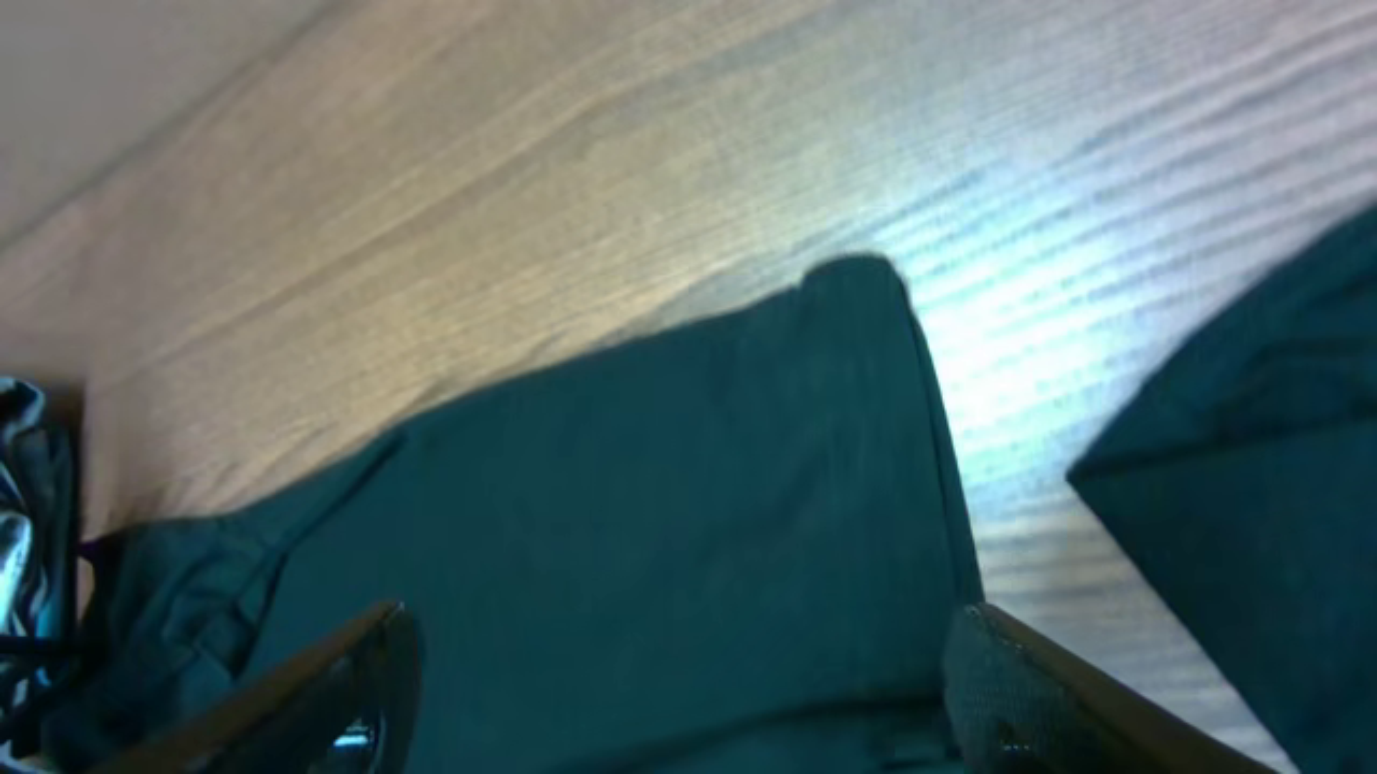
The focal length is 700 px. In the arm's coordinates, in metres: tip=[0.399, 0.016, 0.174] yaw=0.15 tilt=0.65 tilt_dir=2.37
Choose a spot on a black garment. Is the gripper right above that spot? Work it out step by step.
Black garment: pixel (661, 529)
Where the gripper would land: (888, 512)
Error right in the image ≈ -0.096 m
Error up in the image ≈ -0.012 m
Image right, in the arm's axes = (cos(yaw), sin(yaw)) = (cos(0.15), sin(0.15)) = (0.989, 0.149)
Image up, in the arm's axes = (-sin(yaw), cos(yaw)) = (-0.149, 0.989)
Move = error right × image right + error up × image up = -0.096 × (0.989, 0.149) + (-0.012) × (-0.149, 0.989) = (-0.093, -0.026) m
Goal = tip + move = (0.399, 0.016) + (-0.093, -0.026) = (0.306, -0.010) m
Distance to move = √((-0.093)² + (-0.026)²) = 0.097 m
Lined up (within 0.02 m)? 0.097 ≥ 0.02, so no
